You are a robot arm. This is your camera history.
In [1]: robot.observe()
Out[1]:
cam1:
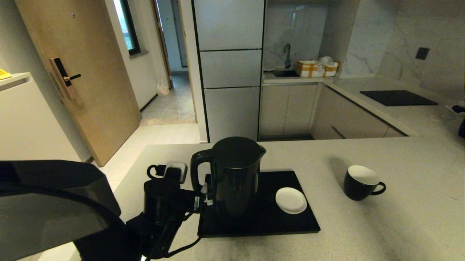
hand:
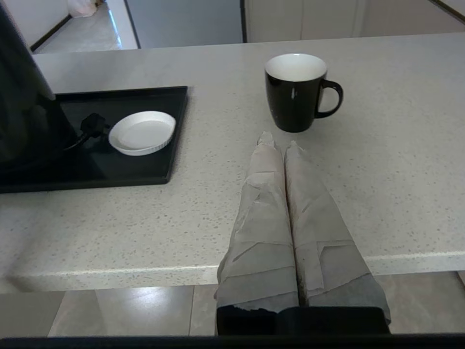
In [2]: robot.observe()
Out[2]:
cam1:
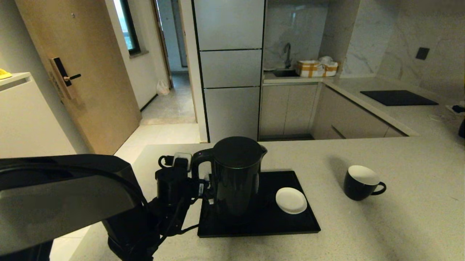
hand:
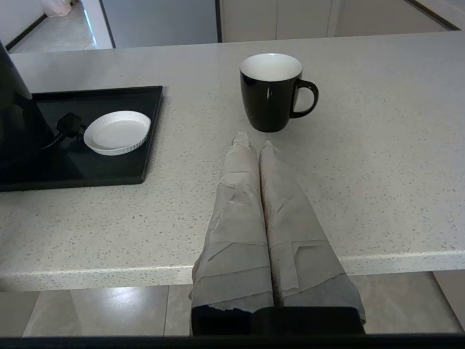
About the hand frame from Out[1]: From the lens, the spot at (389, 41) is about 694 millimeters away.
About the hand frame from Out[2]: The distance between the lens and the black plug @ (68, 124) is 471 millimeters.
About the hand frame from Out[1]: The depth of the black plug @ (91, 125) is 490 millimeters.
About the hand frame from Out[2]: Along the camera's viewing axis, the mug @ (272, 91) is 428 millimeters out.
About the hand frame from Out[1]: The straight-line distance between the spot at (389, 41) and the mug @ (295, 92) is 437 millimeters.
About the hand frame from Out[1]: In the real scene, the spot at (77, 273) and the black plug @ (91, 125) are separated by 238 millimeters, point to point.
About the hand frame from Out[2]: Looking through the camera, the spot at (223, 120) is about 500 millimeters away.
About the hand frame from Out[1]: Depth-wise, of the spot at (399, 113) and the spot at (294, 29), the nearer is the spot at (399, 113).
